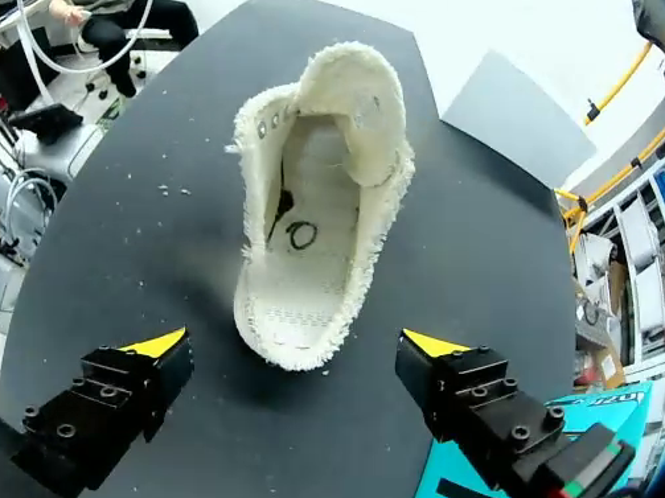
Q: What's the camera's distance to the spot at pixel (492, 217)? Answer in a sentence.
A: Seen from the camera, the spot at pixel (492, 217) lies at a depth of 303 mm.
Q: Find the distance between the spot at pixel (306, 226) and the camera. Answer in a sentence.
A: The distance from the camera to the spot at pixel (306, 226) is 211 mm.
Q: Tell me the distance from the camera to the spot at pixel (415, 293). Answer in a sentence.
A: The spot at pixel (415, 293) is at a depth of 230 mm.
Q: Is the spot at pixel (405, 60) in excess of 170 mm from the lens? Return a boolean.
A: True
